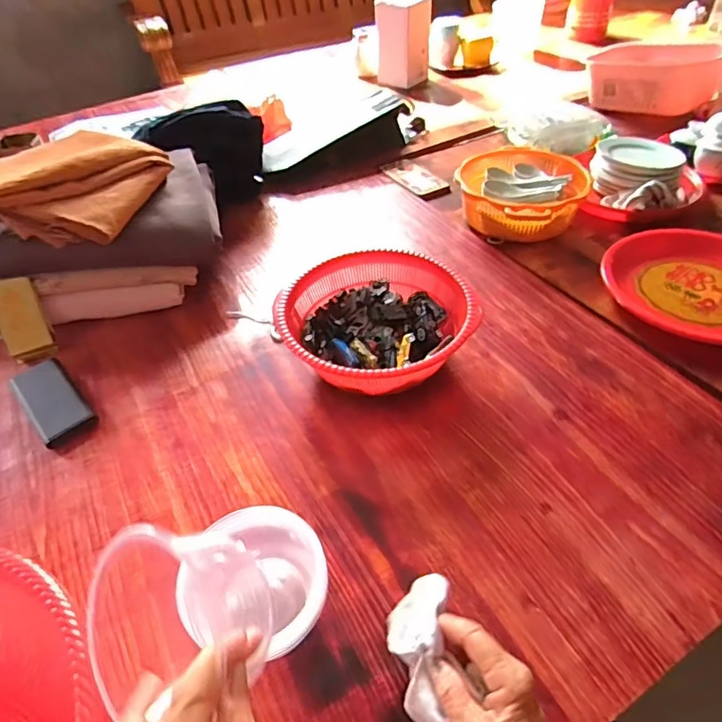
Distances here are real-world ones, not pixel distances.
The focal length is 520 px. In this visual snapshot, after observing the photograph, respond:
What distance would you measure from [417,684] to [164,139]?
88.9cm

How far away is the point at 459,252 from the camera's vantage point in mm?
839

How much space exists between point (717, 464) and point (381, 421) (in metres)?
0.361

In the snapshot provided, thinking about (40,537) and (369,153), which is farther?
(369,153)

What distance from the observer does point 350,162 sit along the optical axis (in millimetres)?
1041

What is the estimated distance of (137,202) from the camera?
28.98 inches

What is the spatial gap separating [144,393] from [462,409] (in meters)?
0.402

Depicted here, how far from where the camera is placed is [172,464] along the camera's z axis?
0.587 metres

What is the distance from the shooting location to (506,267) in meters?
0.804

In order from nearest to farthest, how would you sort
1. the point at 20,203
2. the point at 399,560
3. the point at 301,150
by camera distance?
the point at 399,560
the point at 20,203
the point at 301,150

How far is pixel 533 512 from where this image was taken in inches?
20.59

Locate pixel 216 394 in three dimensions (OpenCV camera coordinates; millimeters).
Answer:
(-184, 42, 663)

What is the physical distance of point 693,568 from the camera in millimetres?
476

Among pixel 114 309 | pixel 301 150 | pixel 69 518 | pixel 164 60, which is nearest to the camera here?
pixel 69 518

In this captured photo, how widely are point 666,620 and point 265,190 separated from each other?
93.5 cm

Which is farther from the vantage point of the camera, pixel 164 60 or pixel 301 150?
pixel 164 60

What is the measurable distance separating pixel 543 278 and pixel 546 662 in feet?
1.697

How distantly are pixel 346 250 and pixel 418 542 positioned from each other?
22.13 inches

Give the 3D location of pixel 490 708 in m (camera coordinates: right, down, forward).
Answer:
(0.087, 0.233, 0.348)

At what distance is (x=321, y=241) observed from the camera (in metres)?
0.941

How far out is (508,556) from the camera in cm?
49.3

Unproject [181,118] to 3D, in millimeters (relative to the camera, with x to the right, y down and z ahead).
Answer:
(-304, -412, 881)

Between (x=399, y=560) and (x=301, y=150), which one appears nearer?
(x=399, y=560)
